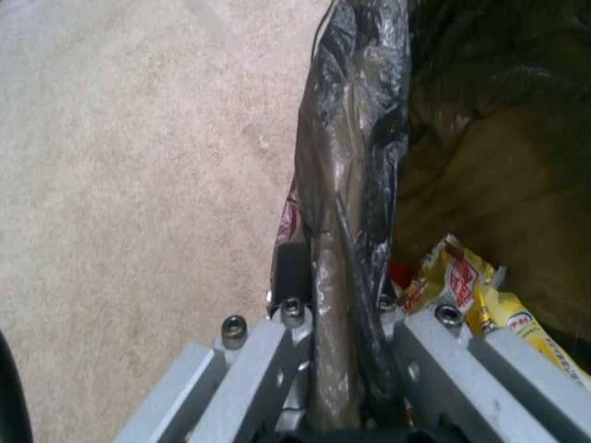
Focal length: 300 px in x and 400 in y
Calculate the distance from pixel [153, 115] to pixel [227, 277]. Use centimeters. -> approx. 34.7 centimetres
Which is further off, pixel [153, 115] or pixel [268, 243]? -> pixel [153, 115]
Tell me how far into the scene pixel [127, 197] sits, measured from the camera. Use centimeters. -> approx. 57.1 centimetres
